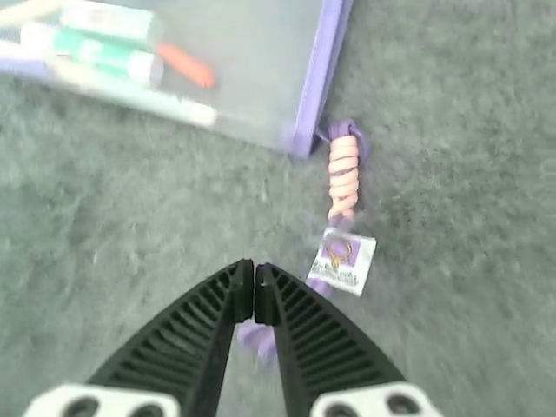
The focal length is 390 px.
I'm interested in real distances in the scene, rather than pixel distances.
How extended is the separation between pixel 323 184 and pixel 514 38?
0.14m

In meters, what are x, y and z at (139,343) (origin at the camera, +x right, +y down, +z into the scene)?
(-0.033, 0.031, 0.089)

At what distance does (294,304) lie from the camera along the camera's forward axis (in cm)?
11.1

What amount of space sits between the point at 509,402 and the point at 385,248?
3.84 inches

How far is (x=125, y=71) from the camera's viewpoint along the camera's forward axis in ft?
0.73

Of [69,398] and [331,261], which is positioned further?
[331,261]

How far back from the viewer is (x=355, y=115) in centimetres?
22.5

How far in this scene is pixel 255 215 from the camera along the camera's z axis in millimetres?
222

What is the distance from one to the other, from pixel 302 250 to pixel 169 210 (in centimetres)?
8.0

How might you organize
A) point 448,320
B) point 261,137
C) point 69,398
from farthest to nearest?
point 261,137 > point 448,320 > point 69,398

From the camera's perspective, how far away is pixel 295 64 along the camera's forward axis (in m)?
0.23

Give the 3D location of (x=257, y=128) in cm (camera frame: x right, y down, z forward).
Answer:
(-1.7, -4.7, 22.9)

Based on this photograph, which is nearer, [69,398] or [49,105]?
[69,398]

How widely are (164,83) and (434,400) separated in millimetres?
231

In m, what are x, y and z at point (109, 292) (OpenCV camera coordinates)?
(-0.100, 0.047, 0.221)

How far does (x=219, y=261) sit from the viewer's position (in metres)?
0.22

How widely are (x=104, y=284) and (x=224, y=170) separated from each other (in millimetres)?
93

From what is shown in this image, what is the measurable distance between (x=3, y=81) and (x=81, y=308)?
0.15 m

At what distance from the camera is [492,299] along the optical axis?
206mm

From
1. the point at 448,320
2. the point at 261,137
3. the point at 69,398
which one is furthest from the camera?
the point at 261,137

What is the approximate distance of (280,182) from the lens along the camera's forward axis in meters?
0.22

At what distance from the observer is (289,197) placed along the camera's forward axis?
22.2cm

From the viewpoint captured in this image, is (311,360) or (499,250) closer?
(311,360)
